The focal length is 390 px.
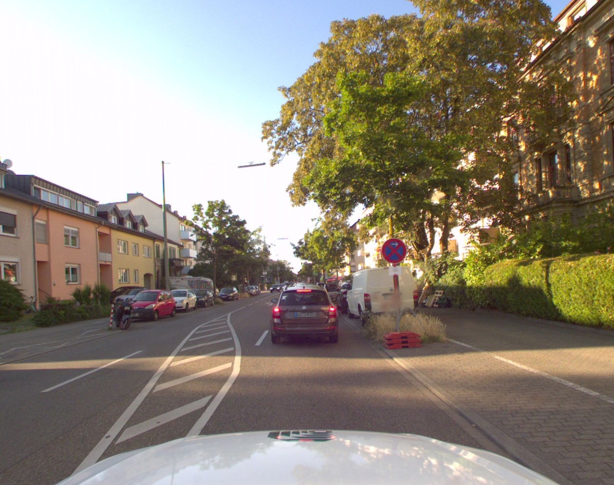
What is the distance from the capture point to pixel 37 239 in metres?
27.9

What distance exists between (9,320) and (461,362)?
2183cm

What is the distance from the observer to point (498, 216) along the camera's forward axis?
18007 millimetres

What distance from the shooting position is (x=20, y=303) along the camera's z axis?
1990 centimetres

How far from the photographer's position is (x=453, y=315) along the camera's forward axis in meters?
14.7

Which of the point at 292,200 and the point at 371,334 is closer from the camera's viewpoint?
the point at 371,334

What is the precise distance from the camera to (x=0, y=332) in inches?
596

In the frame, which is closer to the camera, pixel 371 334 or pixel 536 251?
pixel 371 334

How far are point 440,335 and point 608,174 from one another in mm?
14906

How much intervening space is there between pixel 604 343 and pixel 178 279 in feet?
160

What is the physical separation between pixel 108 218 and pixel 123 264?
193 inches

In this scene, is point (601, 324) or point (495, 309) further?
point (495, 309)

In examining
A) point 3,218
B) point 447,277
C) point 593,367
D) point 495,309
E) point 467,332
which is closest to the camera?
point 593,367

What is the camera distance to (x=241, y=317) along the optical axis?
1843cm

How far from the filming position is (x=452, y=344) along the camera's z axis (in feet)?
29.0

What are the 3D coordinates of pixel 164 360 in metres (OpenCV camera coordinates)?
(-3.00, 2.46, 7.96)

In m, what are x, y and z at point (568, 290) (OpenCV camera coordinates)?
(6.32, 1.17, 9.64)

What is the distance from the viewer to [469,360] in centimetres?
707

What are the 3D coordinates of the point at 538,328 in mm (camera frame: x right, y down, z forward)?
(6076, 2262, 10342)

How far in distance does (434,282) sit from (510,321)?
701 centimetres

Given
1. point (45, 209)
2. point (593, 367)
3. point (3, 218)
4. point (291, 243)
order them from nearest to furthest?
point (593, 367), point (3, 218), point (45, 209), point (291, 243)

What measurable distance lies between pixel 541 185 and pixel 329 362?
856 inches

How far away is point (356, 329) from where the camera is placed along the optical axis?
42.0 ft
